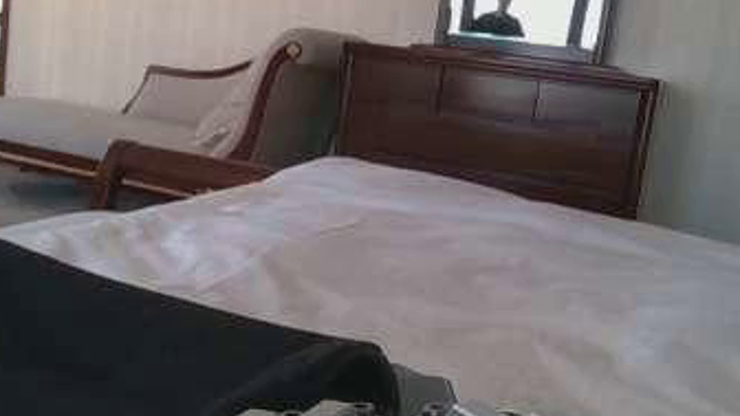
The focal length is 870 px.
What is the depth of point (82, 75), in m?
4.40
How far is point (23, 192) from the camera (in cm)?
396.1
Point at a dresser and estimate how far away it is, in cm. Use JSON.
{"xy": [542, 130], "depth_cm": 308.6}
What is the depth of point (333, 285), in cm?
90.1
